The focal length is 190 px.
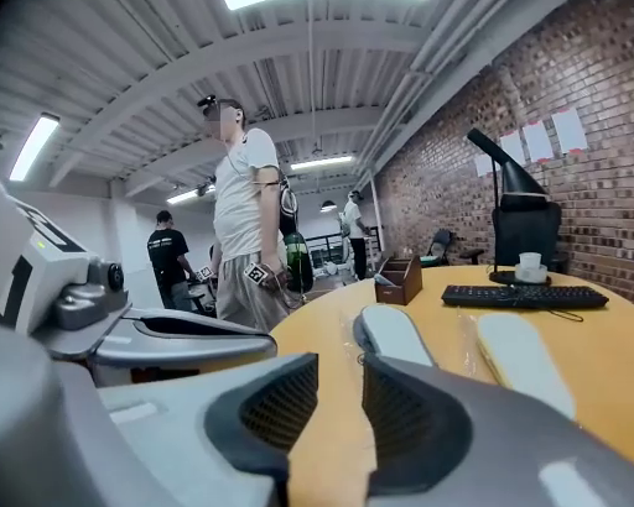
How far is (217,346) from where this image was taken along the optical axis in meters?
0.10

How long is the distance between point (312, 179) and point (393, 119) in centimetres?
309.0

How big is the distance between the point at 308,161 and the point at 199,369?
375.8 cm

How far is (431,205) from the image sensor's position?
2489mm

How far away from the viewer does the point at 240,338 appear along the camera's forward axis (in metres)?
0.11

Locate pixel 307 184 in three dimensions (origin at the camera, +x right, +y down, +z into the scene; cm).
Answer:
(-28.9, -197.0, 524.2)

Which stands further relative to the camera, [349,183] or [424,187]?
[349,183]

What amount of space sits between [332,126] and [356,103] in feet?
1.84

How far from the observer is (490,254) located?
1.49 metres

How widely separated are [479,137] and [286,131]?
2.96m

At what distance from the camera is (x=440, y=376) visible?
61 millimetres

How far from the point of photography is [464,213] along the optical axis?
1.81 m

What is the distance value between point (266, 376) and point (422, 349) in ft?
0.97

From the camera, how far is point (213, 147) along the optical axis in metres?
2.75

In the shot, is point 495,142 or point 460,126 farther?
point 460,126

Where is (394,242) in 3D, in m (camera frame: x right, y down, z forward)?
(1.847, -0.266, 4.233)

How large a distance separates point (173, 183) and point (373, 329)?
5149mm

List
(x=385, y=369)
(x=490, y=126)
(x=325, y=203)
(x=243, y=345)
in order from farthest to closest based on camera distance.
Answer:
(x=325, y=203) → (x=490, y=126) → (x=243, y=345) → (x=385, y=369)

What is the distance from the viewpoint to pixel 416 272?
0.55 meters

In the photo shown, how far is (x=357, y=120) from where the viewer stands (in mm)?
2652

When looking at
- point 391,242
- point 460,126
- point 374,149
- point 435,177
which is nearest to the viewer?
point 460,126

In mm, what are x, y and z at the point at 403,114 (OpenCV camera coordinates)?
(1220, -2116, 2263)

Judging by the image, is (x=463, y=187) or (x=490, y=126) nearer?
(x=490, y=126)
